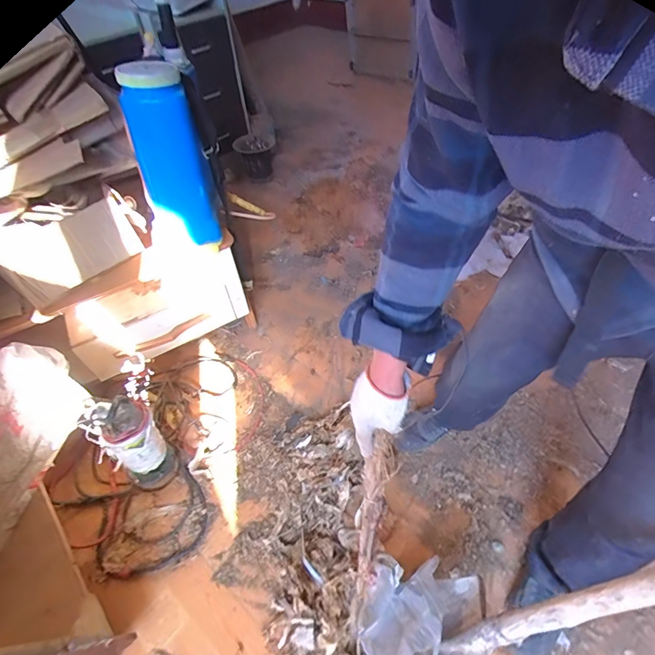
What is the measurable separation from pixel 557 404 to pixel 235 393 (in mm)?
1009

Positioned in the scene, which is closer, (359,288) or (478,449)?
(478,449)

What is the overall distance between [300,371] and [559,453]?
2.654ft

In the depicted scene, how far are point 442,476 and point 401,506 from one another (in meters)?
0.143

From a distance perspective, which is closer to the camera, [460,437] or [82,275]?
[82,275]

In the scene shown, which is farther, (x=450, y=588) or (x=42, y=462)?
(x=42, y=462)

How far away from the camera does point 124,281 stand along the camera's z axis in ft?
3.586

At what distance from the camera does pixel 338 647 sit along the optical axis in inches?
31.07

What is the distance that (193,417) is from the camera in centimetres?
125.4

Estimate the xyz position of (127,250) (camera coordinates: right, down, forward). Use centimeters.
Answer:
(-55.9, -21.4, 108.8)

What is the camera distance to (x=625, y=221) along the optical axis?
0.254 metres

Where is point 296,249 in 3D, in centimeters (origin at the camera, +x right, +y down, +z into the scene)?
(-14.2, -35.8, 178.9)

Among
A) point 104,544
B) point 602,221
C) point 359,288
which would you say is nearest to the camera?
point 602,221

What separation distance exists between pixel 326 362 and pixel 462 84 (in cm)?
114.0

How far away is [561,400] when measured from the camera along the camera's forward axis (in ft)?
3.890

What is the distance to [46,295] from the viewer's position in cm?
94.6

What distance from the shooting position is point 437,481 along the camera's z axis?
1.069 metres

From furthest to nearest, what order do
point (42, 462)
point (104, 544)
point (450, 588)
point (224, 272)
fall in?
1. point (224, 272)
2. point (104, 544)
3. point (42, 462)
4. point (450, 588)

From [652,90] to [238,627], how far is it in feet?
3.657

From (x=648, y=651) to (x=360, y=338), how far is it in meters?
0.965

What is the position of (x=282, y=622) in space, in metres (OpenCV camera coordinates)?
(-0.100, 0.661, 0.871)

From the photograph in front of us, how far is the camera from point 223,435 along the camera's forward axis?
1.193 metres

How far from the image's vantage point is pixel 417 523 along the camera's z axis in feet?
3.295
